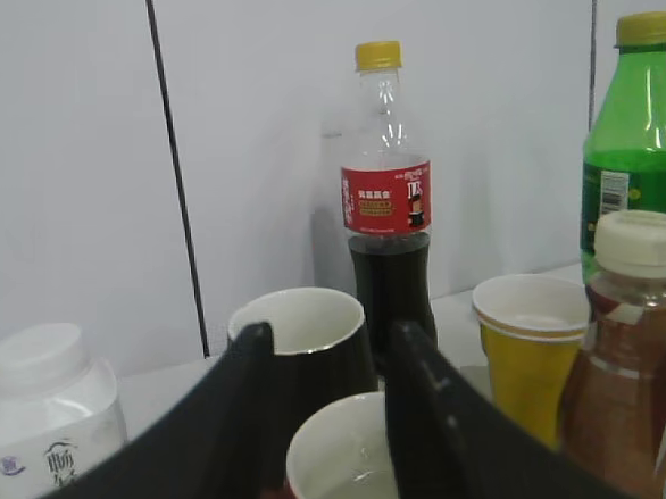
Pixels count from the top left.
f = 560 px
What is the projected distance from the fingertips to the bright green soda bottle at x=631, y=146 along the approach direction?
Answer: Approx. 0.218 m.
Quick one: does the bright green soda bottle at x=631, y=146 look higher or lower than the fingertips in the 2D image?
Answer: Higher.
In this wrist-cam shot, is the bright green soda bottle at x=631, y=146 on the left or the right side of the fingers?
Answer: Right.
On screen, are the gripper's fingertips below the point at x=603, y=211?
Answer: Yes.
